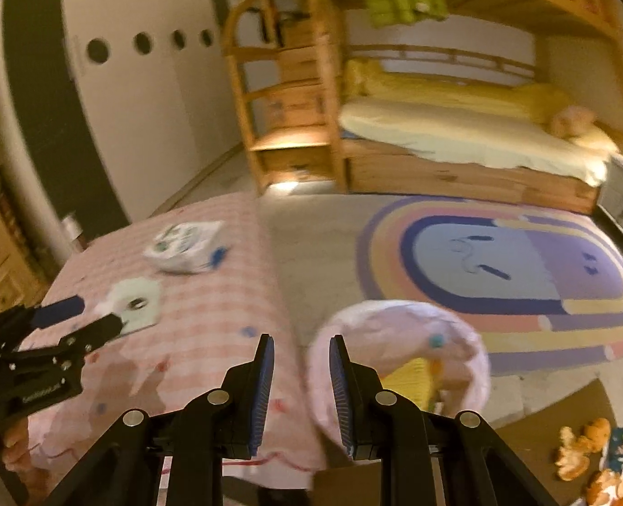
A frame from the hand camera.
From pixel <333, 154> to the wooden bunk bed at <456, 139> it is 58.2cm.
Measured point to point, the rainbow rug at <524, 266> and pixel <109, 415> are 118.8cm apart.
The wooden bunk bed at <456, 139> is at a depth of 106.5cm.
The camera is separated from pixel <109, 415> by 18.5cm.
